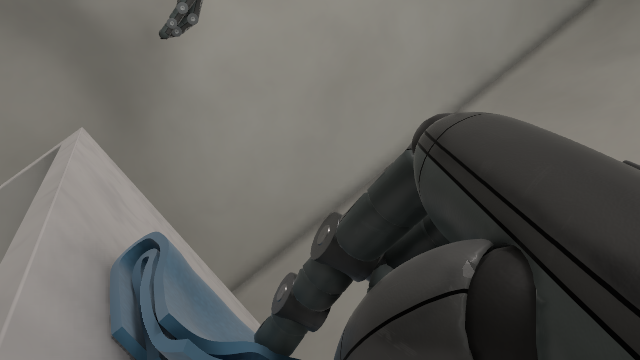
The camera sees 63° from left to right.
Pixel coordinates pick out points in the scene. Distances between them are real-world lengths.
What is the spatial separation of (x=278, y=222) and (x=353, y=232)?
1.144 meters

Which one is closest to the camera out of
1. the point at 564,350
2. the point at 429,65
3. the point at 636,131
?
the point at 564,350

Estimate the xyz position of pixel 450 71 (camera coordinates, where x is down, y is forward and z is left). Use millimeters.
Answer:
(-286, 1367, -344)

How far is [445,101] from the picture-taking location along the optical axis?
4.544 ft

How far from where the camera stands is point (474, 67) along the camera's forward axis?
139.0 cm

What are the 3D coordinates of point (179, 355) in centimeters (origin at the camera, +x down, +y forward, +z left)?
(5.4, 16.0, 4.3)

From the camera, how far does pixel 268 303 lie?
46.26 inches

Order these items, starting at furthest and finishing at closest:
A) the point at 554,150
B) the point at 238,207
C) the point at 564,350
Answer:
the point at 238,207, the point at 554,150, the point at 564,350

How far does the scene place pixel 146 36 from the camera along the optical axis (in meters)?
1.087

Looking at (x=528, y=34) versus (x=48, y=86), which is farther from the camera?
(x=528, y=34)

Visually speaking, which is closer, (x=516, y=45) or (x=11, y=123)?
(x=11, y=123)

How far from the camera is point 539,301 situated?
7.8cm

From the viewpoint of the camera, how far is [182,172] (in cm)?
118.5

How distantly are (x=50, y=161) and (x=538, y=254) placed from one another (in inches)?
15.64

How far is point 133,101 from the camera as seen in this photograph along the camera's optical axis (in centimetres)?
111.0

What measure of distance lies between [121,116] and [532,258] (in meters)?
1.134

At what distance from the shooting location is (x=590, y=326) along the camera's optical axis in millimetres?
68

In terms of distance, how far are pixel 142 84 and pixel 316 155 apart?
438mm

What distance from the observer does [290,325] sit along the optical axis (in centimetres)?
19.0

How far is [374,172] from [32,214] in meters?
1.165

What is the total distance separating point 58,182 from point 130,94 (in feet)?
2.972

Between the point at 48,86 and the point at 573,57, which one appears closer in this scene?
the point at 48,86

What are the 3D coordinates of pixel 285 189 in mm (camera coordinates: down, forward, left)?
(24, 1286, 86)
